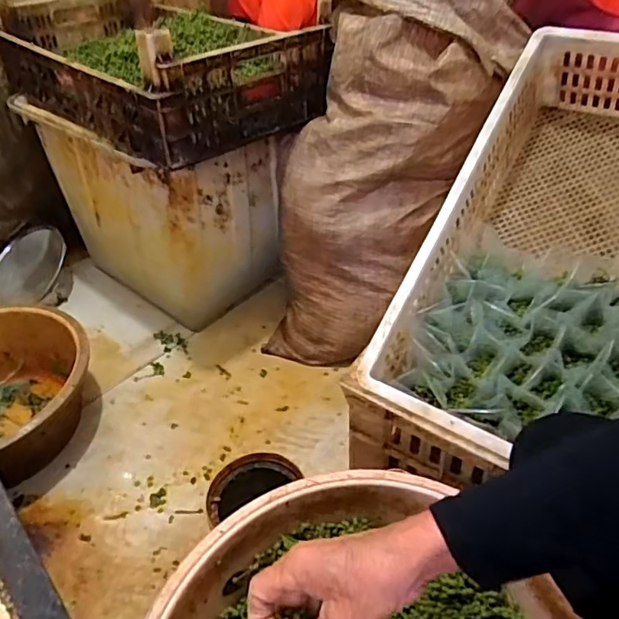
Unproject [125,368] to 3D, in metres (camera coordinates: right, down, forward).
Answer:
(-0.381, 0.121, 1.133)

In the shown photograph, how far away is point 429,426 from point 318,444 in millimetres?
378

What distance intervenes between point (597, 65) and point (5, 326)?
1.149m

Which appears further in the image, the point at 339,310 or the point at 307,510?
the point at 339,310

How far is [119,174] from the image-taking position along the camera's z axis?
1.003 meters

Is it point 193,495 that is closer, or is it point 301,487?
point 301,487

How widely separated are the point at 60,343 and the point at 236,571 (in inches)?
28.63

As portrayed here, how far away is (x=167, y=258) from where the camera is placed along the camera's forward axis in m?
1.029

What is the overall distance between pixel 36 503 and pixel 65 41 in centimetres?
98.3

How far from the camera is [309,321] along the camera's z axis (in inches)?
43.27

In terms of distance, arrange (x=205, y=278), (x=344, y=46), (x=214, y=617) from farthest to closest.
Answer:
(x=205, y=278) → (x=344, y=46) → (x=214, y=617)

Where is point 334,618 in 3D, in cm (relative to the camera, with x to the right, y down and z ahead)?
(1.5, 18.3, 33.7)

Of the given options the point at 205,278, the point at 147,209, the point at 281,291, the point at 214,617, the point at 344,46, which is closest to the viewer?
the point at 214,617

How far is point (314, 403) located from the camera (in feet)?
3.432

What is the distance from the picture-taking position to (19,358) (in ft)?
3.638

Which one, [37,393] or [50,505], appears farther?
[37,393]

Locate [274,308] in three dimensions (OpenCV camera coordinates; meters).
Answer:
(-0.083, -0.003, 1.274)

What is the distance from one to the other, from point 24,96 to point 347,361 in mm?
873

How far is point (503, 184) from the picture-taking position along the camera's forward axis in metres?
0.894

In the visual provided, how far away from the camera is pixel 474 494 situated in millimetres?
360

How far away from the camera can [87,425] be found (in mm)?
1018

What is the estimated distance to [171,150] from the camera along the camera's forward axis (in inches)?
31.83

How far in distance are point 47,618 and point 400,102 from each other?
0.790 metres
